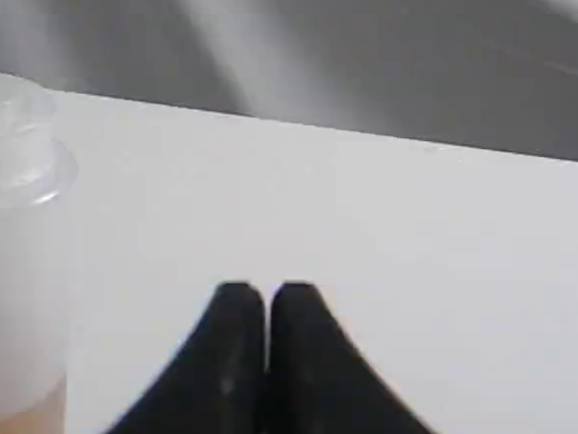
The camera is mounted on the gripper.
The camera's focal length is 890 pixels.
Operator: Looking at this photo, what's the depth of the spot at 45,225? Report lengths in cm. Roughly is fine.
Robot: 30
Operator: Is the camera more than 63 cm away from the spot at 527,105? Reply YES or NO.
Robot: YES
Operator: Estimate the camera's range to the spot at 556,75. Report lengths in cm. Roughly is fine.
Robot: 123
